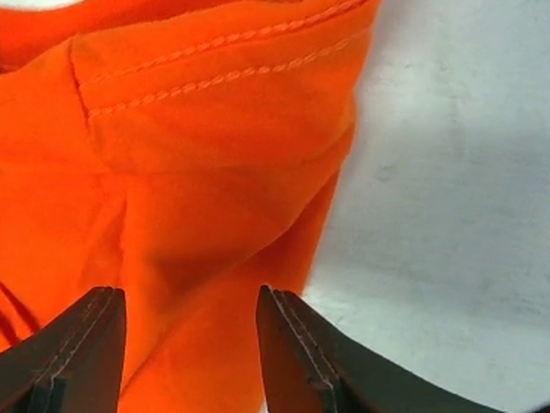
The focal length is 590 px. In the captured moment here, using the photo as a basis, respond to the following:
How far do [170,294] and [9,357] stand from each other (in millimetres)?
69

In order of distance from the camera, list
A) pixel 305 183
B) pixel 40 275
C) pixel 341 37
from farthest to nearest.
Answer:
pixel 40 275, pixel 305 183, pixel 341 37

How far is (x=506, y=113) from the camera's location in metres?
0.15

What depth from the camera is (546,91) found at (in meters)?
0.15

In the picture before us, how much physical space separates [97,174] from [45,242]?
1.25 inches

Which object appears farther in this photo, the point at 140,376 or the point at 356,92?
the point at 140,376

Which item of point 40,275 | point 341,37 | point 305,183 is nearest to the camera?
point 341,37

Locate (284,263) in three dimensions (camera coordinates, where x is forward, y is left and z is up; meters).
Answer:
(0.168, -0.003, -0.017)

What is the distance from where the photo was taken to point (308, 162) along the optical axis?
0.14m

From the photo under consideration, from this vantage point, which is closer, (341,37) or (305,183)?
(341,37)

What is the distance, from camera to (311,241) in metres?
0.17

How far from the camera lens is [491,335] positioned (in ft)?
0.55

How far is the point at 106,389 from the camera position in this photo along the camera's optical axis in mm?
124

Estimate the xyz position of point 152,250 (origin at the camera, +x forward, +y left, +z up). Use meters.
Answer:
(0.150, 0.032, -0.012)

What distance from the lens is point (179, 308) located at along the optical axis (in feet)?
0.53

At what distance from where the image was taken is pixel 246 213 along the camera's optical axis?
14.7cm

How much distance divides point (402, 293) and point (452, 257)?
1.7 cm

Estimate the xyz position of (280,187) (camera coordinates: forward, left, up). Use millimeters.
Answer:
(146, -1, 4)

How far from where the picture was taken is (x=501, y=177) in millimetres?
155

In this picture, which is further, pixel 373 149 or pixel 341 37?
pixel 373 149

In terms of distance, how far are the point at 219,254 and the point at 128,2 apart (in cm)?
7.3

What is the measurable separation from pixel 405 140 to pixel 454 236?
29 millimetres
